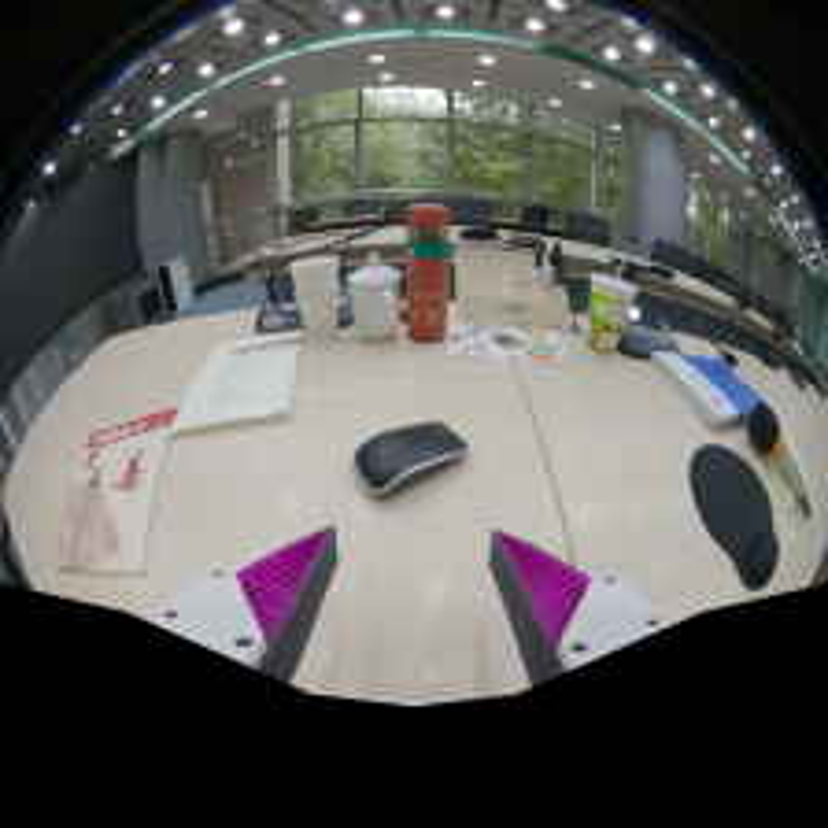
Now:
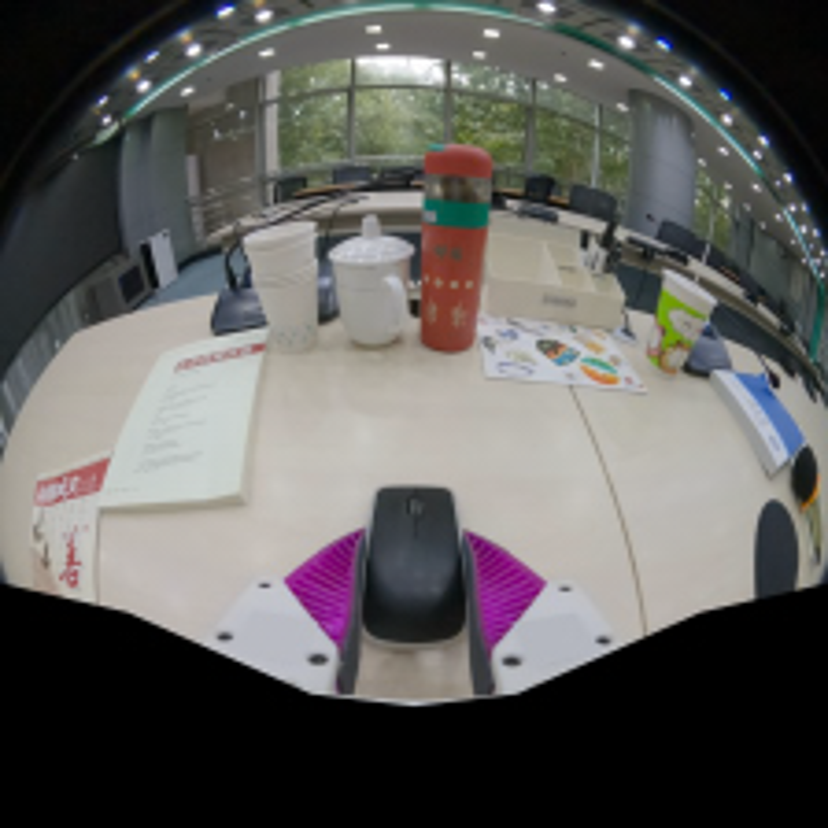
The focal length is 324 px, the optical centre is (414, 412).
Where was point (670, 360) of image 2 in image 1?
[602, 342]
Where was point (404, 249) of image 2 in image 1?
[396, 274]
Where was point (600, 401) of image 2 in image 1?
[534, 369]
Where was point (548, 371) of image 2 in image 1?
[497, 353]
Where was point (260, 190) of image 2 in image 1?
[274, 220]
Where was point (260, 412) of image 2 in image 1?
[300, 376]
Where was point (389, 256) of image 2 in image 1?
[386, 279]
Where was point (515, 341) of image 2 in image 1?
[476, 336]
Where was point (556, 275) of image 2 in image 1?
[511, 288]
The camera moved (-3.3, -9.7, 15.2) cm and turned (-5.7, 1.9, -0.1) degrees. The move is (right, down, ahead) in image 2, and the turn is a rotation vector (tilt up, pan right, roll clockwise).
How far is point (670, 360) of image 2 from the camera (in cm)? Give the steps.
In image 1: (602, 342)
Lens distortion: too large to triangulate
Depth ~ 32.1 cm
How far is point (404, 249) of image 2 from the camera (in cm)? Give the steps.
In image 1: (396, 274)
Lens distortion: too large to triangulate
Depth ~ 29.4 cm
